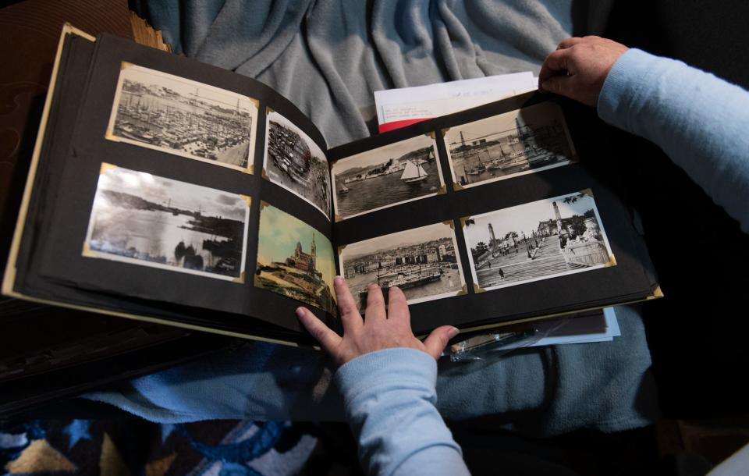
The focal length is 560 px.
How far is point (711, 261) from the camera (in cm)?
56.9
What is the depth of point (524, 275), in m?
0.552
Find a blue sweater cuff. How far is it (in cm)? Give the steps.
Position in the image: (386, 371)
Endpoints: (334, 378), (436, 363)
Size in pixels = sqrt((436 - 334)**2 + (378 - 363)**2) = 103 px
True size ~ 9.6 cm
Depth = focal length * true size / size in pixels = 560 * 9.6 / 103 = 52.2 cm
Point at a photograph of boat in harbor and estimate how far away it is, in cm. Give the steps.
Position in the image: (168, 224)
Endpoints: (93, 208), (246, 243)
Size in pixels = sqrt((246 - 93)**2 + (243 - 208)**2) = 157 px
True size ~ 13.4 cm
Depth = focal length * true size / size in pixels = 560 * 13.4 / 157 = 47.8 cm
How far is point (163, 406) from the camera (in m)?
0.645
